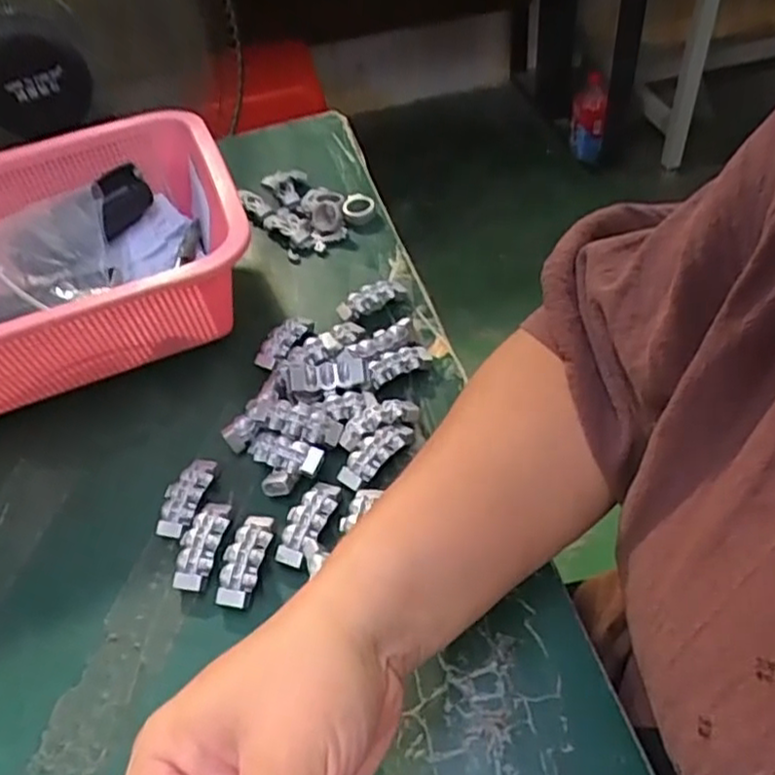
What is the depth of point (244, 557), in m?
0.335
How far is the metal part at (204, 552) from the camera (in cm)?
35.0
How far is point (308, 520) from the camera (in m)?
0.346
